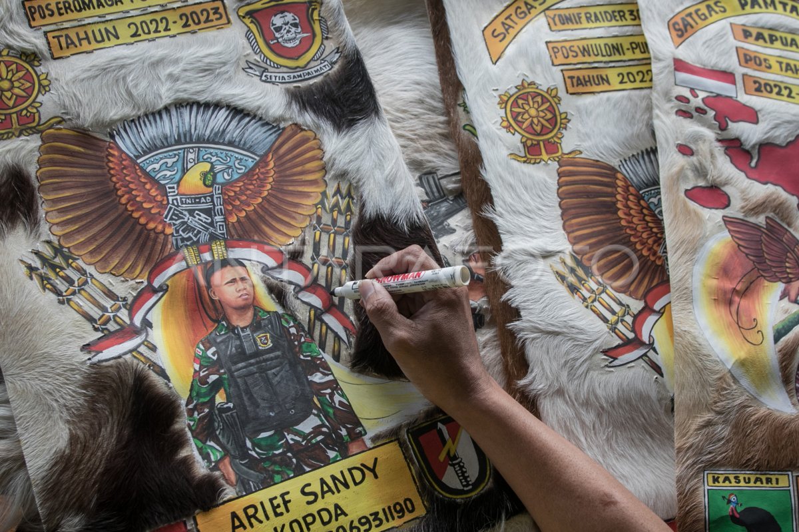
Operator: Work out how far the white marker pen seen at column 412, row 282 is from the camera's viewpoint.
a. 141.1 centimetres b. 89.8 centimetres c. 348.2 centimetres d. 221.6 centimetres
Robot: b
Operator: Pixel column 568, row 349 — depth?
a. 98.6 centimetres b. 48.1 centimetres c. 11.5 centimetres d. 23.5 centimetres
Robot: a
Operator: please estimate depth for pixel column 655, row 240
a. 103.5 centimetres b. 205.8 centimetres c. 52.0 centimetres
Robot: a
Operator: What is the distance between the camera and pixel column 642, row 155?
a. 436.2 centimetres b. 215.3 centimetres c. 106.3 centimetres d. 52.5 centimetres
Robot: c
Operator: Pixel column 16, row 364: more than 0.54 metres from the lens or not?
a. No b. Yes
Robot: b
